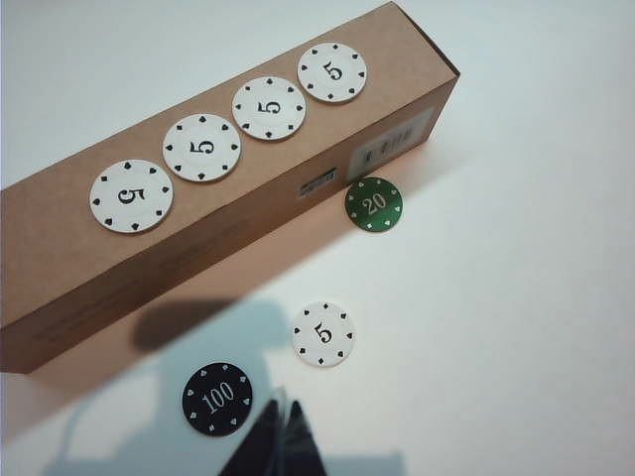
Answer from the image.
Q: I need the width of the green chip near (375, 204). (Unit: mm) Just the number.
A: 39
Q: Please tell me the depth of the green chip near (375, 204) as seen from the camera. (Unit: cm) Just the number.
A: 30
